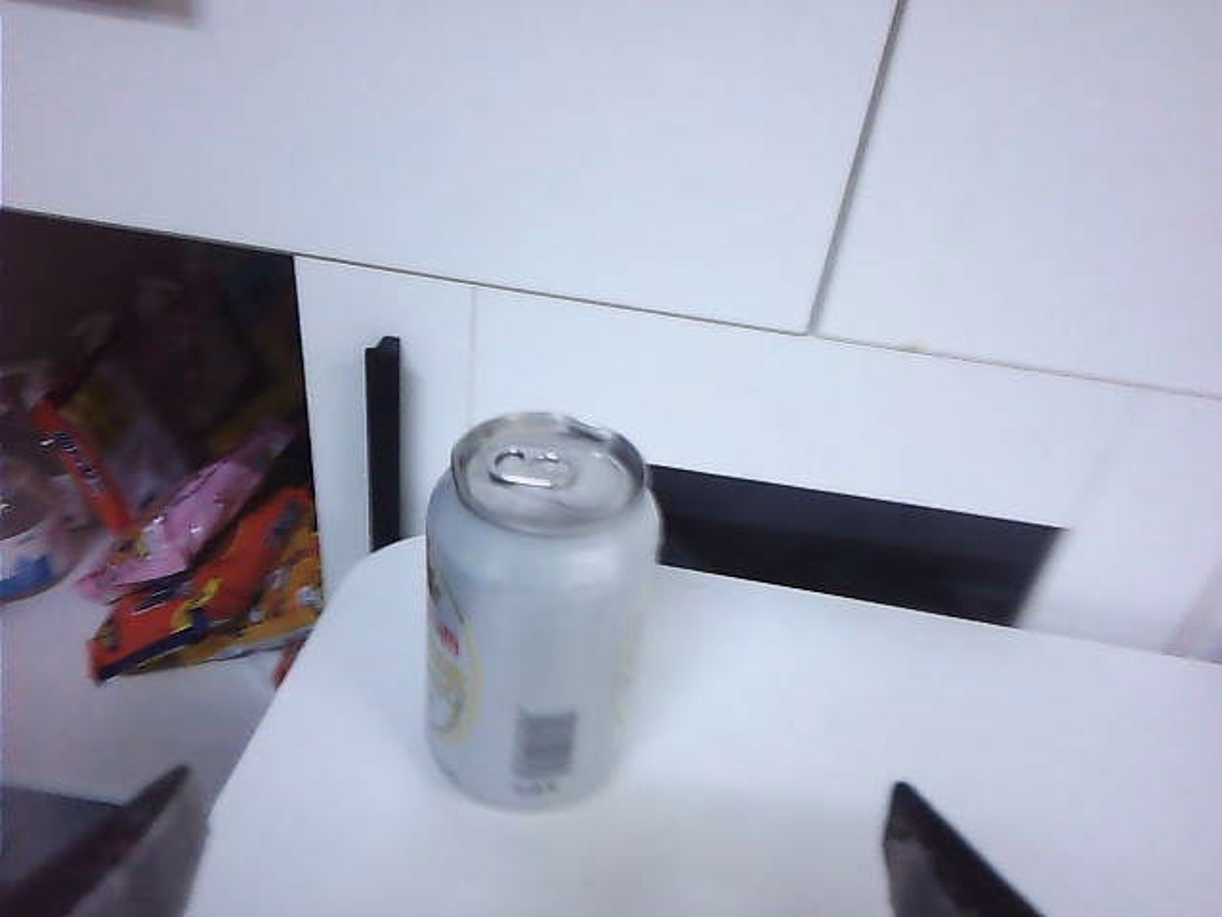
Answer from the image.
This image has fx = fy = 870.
<question>How wide is the can at <541, 526>, so I know how far to open the claw? Answer in centimetres. No need to be exact.</question>
<answer>Around 6 cm across.</answer>
<question>Along whichever side is longest, how long is the can at <541, 526>? Answer in centimetres. No need to be exact.</question>
<answer>12 cm end to end.</answer>
